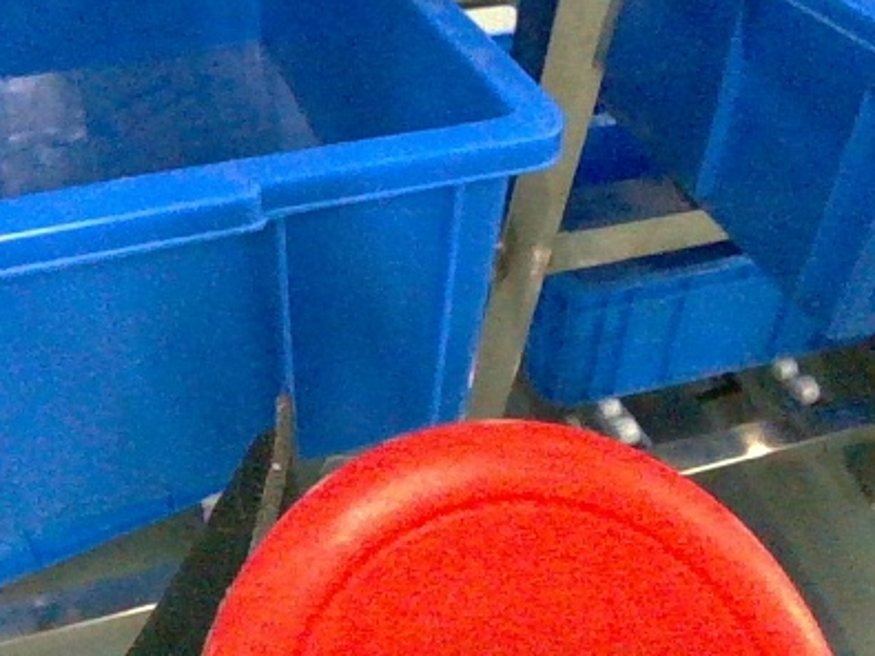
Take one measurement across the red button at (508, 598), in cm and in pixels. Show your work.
Actual size ≈ 4.0 cm
Edge pixels: (224, 598), (800, 598)
Size in pixels = 800 − 224 = 576 px
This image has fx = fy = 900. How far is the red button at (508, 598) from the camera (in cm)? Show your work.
Distance = focal length × actual size / size in pixels = 900 × 4.0 / 576 = 6.2 cm
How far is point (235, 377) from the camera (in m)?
0.345
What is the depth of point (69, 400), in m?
0.325
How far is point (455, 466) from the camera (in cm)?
6.2
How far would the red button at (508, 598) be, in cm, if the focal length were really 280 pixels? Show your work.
Distance = focal length × actual size / size in pixels = 280 × 4.0 / 576 = 1.9 cm
